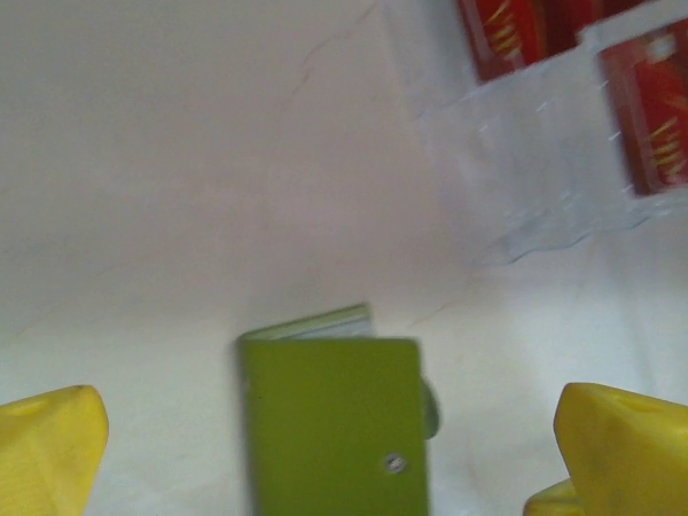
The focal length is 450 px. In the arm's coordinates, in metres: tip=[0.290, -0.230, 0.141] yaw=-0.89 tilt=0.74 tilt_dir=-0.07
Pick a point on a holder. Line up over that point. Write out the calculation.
Holder: pixel (338, 423)
Spot straight below the gripper: (181, 337)
Offset right in the image ≈ 0.056 m
Offset up in the image ≈ -0.037 m
Image right, in the arm's axes = (cos(yaw), sin(yaw)) = (cos(-0.89), sin(-0.89)) = (0.629, -0.777)
Image up, in the arm's axes = (-sin(yaw), cos(yaw)) = (0.777, 0.629)
Move = offset right · image right + offset up · image up = 0.056 · (0.629, -0.777) + (-0.037) · (0.777, 0.629) = (0.006, -0.067) m
New position = tip + move = (0.290, -0.230) + (0.006, -0.067) = (0.296, -0.297) m
Length of the move = √(0.006² + (-0.067)²) = 0.067 m
Lined up to begin with (within 0.02 m)? 0.067 ≥ 0.02, so no
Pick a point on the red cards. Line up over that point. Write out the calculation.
Red cards: pixel (517, 16)
Spot straight below the gripper: (181, 337)
Offset right in the image ≈ 0.158 m
Offset up in the image ≈ 0.162 m
Image right, in the arm's axes = (cos(yaw), sin(yaw)) = (cos(-0.89), sin(-0.89)) = (0.629, -0.777)
Image up, in the arm's axes = (-sin(yaw), cos(yaw)) = (0.777, 0.629)
Move = offset right · image right + offset up · image up = 0.158 · (0.629, -0.777) + 0.162 · (0.777, 0.629) = (0.225, -0.021) m
New position = tip + move = (0.290, -0.230) + (0.225, -0.021) = (0.515, -0.251) m
Length of the move = √(0.225² + (-0.021)²) = 0.226 m
Lined up to begin with (within 0.02 m)? 0.226 ≥ 0.02, so no
